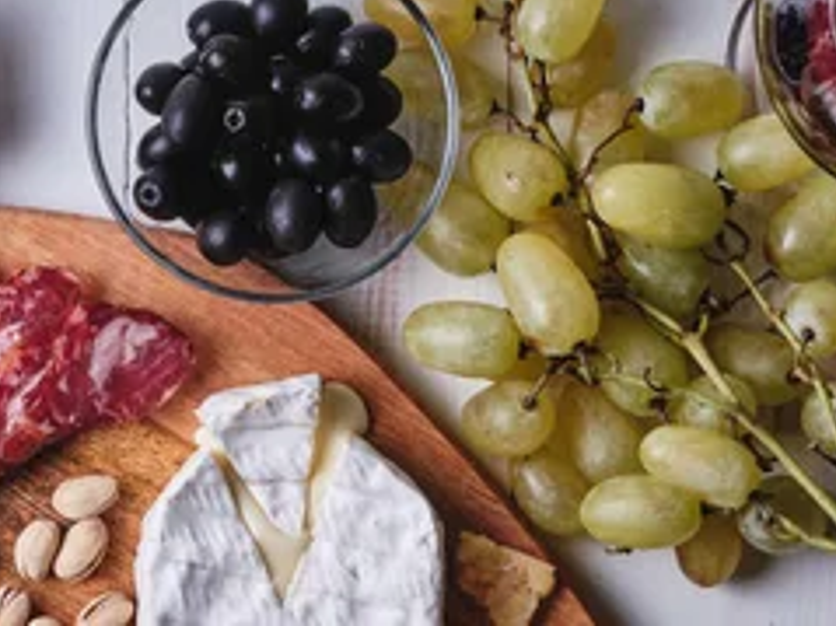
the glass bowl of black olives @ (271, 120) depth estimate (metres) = 0.829
